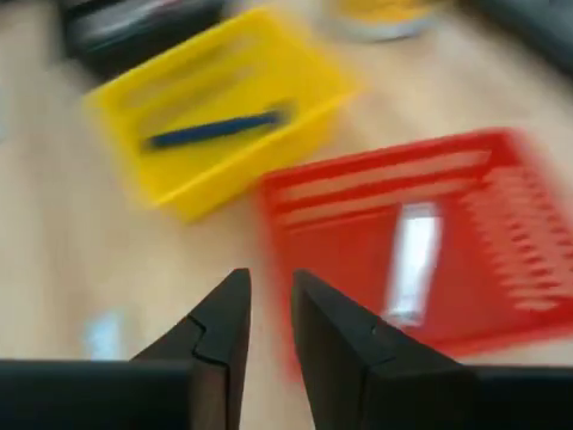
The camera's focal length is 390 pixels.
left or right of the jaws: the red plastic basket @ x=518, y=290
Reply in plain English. Right, no doubt.
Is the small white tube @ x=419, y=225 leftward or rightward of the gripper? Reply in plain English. Right.
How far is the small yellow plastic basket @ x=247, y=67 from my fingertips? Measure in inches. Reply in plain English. 9.9 inches in a straight line.
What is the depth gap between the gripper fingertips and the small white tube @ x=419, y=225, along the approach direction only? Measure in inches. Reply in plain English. It's 5.1 inches.
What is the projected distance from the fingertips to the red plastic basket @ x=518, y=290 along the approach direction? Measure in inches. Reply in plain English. 3.8 inches.
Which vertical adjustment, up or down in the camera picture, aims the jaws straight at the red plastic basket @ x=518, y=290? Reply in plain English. It has to go down to point at the red plastic basket @ x=518, y=290.
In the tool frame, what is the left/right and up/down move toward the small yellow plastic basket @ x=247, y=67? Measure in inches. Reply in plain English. The sideways and vertical offset from the gripper's axis to the small yellow plastic basket @ x=247, y=67 is 0.2 inches left and 2.4 inches up.
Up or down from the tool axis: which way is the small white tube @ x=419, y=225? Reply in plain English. For pointing at the small white tube @ x=419, y=225, the required vertical shift in the tool frame is down.
